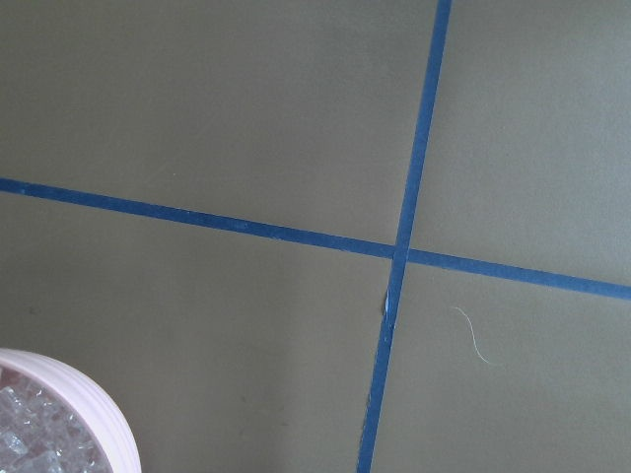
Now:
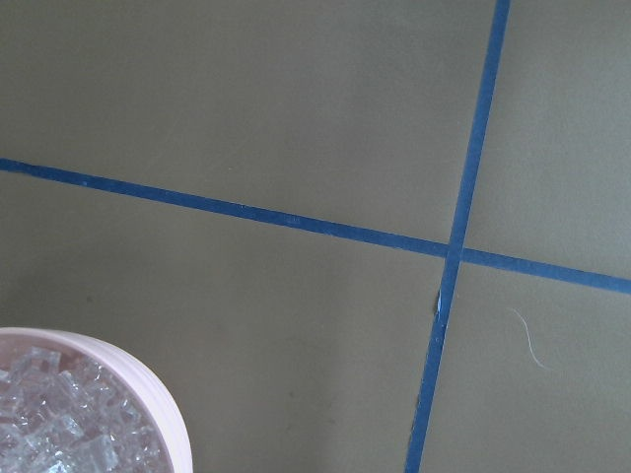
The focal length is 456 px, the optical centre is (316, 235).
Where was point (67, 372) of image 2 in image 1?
[9, 388]
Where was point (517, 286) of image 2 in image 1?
[461, 284]
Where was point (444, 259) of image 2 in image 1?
[390, 260]
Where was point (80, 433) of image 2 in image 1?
[24, 450]
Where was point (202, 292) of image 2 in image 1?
[150, 300]
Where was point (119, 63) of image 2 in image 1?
[55, 65]
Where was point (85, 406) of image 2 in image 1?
[28, 422]
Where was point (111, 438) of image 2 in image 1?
[57, 453]
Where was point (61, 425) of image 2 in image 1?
[3, 443]
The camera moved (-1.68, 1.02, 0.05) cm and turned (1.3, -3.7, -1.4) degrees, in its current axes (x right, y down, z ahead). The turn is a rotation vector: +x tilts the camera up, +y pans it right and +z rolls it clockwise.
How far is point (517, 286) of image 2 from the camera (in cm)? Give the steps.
Same point in image 1: (461, 284)
Lens distortion: small
Without the rotation = (461, 284) rotated by (-1.3, 3.7, 1.4) degrees = (493, 300)
Disparity in x = 493 - 517 = -24 px
Pixels from centre = 493 - 316 = 177 px
Depth = (focal length * move right - pixels from centre * move ahead) / disparity = (456 * (-1.68) - 177 * 0.05) / (-24) = (-766.08 - 8.85) / (-24) = -774.93 / (-24) = 32.3 cm
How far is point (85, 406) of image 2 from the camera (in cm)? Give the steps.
Same point in image 1: (28, 422)
Lens distortion: small
Without the rotation = (28, 422) rotated by (-1.3, 3.7, 1.4) degrees = (61, 420)
Disparity in x = 61 - 85 = -24 px
Pixels from centre = 61 - 316 = -255 px
Depth = (focal length * move right - pixels from centre * move ahead) / disparity = (456 * (-1.68) - (-255) * 0.05) / (-24) = (-766.08 - (-12.75)) / (-24) = -753.33 / (-24) = 31.4 cm
